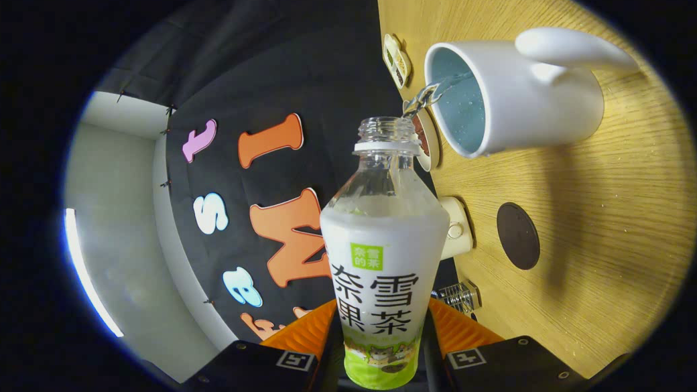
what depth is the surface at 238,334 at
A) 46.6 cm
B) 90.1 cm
B
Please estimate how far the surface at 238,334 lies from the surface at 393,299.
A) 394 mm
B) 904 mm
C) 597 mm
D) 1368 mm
D
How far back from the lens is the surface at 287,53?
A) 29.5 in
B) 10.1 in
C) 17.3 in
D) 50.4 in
A
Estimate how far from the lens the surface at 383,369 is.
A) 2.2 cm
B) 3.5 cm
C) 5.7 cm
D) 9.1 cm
D
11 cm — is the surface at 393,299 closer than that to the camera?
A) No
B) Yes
B
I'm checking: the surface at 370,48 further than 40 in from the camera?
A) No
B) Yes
A
